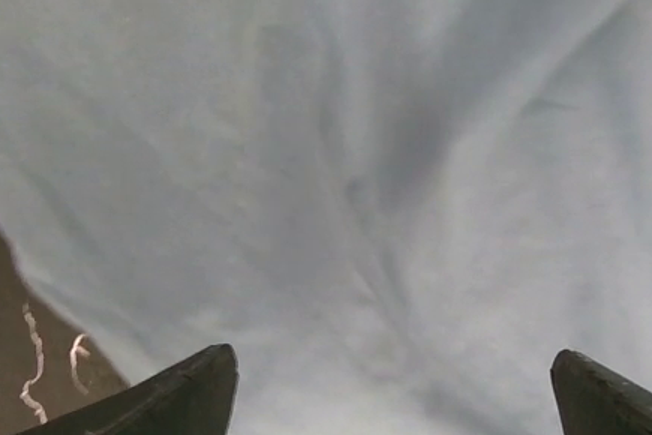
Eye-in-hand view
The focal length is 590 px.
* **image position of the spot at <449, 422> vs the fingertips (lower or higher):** lower
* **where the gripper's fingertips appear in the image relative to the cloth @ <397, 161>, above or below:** below
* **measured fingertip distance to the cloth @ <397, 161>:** 12.0 cm
